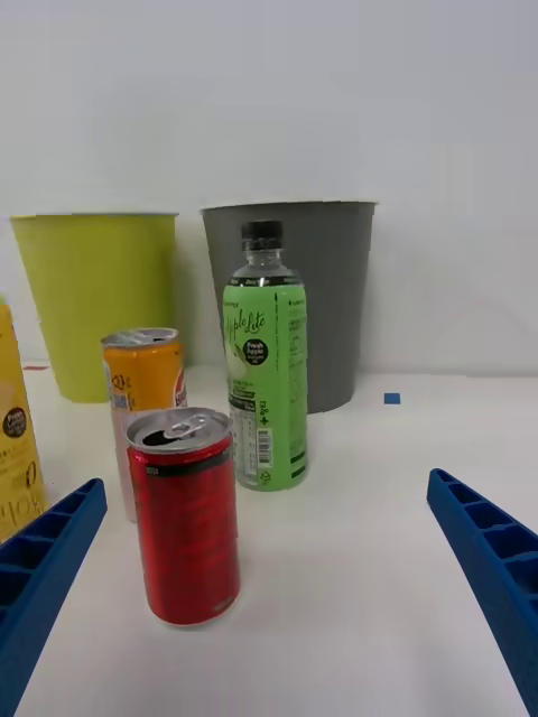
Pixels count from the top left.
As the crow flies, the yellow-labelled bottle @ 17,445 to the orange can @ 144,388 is 102 millimeters.
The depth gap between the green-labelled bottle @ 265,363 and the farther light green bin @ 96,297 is 192 millimeters.
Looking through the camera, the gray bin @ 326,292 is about 461 millimeters away.
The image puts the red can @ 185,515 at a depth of 207 millimeters.
